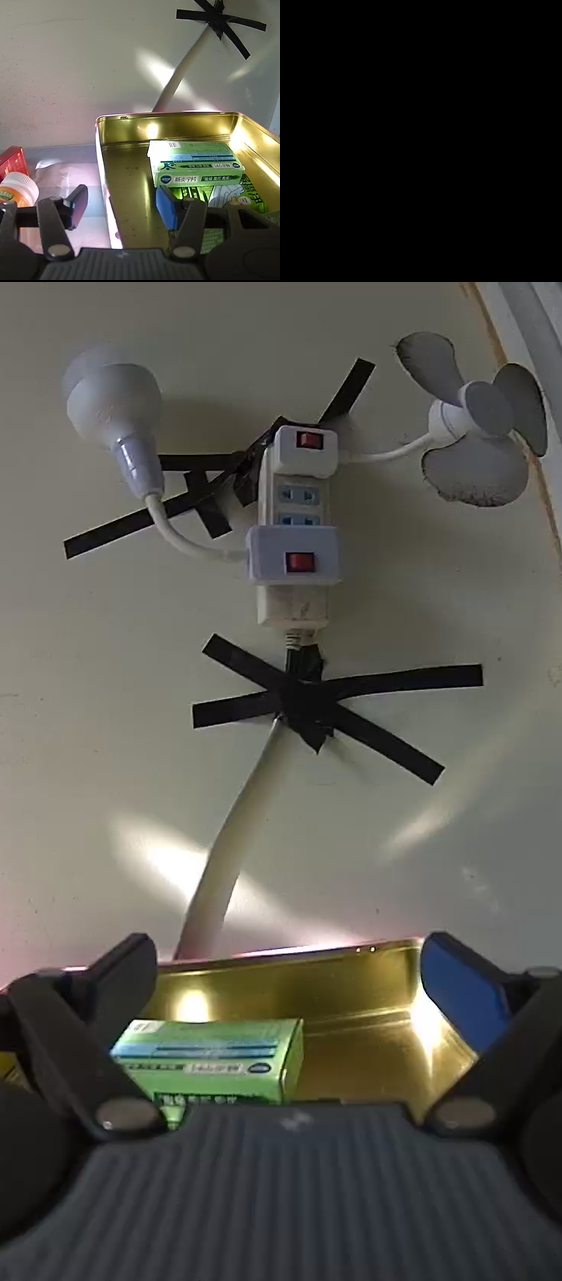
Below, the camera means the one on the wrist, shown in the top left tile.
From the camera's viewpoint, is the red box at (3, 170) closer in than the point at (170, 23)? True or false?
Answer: true
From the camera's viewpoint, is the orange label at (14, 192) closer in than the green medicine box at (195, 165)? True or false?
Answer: true
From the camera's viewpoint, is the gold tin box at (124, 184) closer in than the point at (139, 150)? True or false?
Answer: true
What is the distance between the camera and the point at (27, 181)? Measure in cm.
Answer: 22.9 cm
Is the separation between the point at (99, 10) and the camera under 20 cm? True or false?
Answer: false
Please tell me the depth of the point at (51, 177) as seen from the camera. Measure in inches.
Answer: 12.1 in
